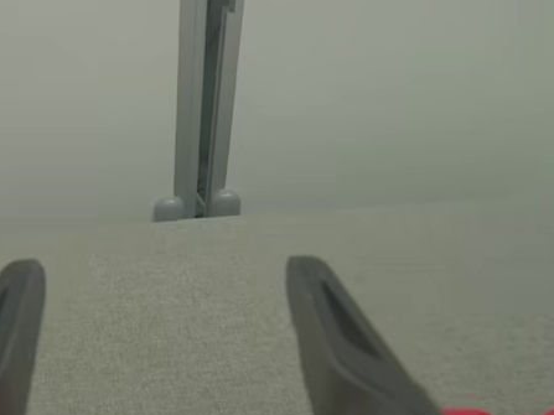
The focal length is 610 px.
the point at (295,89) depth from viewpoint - 0.77 m
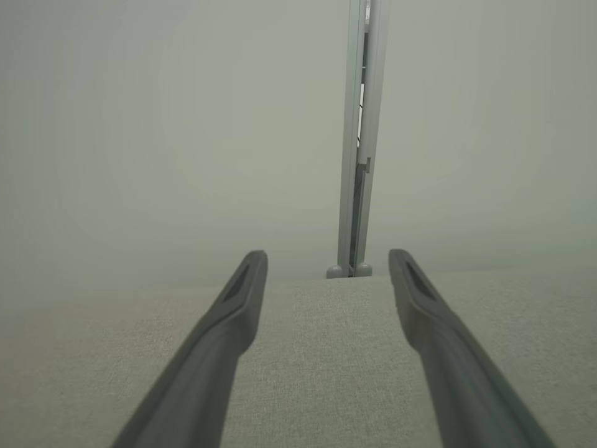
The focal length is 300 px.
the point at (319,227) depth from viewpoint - 0.72 m
